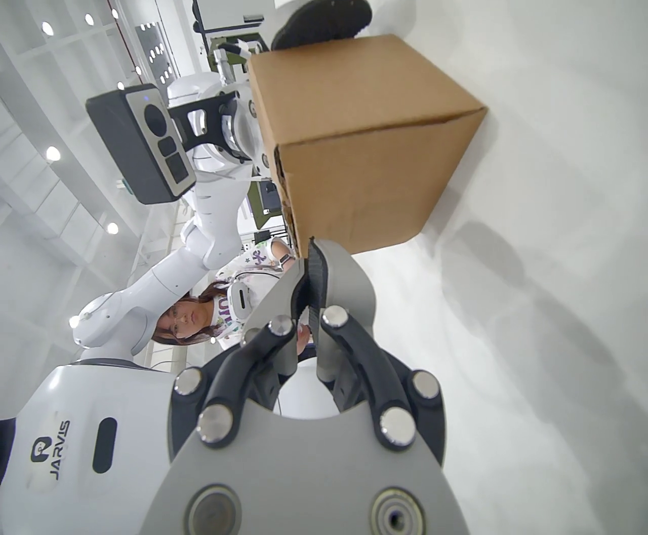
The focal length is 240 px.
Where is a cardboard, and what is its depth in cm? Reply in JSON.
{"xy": [367, 132], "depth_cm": 8.5}
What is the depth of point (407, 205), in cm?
12.6
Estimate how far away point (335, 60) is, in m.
0.11
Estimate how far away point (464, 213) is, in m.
0.11
